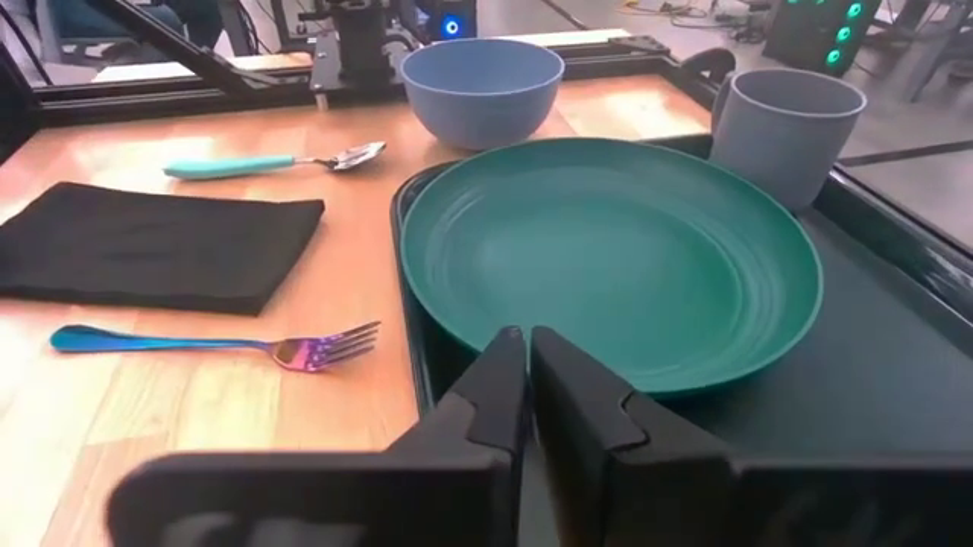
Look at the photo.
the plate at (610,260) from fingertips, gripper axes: 76 mm right, 57 mm down and 228 mm forward
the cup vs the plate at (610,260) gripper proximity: the plate
